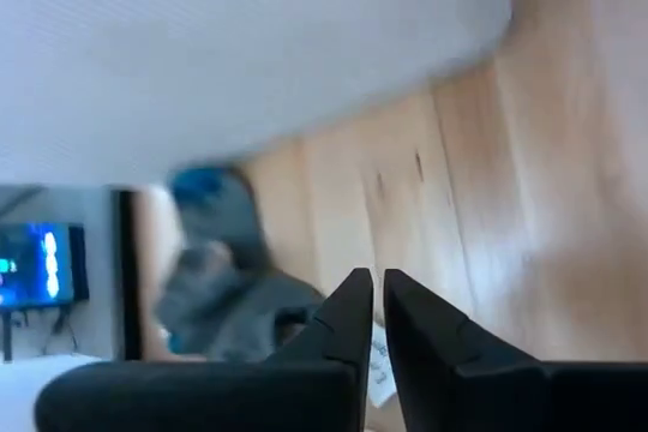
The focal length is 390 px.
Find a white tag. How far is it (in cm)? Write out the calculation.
Position in the image: (382, 389)
Endpoints: (381, 327), (381, 405)
Size in the image = 405 - 327 = 78 px
Real size ≈ 4.6 cm
Distance from the camera = focal length * real size / size in the image = 390 * 4.6 / 78 = 23.0 cm
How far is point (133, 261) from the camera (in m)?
0.389
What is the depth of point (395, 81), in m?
0.221
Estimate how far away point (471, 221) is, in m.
0.201
